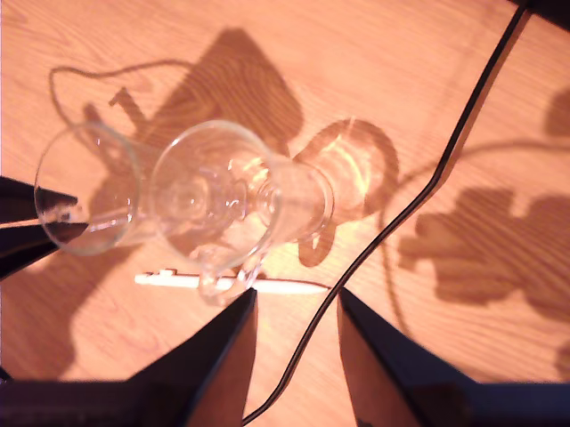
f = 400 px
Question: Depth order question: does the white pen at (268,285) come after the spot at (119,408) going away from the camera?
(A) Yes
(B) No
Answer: A

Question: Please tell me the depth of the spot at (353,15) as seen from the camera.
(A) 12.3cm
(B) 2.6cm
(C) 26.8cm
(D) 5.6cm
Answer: C

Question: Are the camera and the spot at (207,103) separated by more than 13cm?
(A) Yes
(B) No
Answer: A

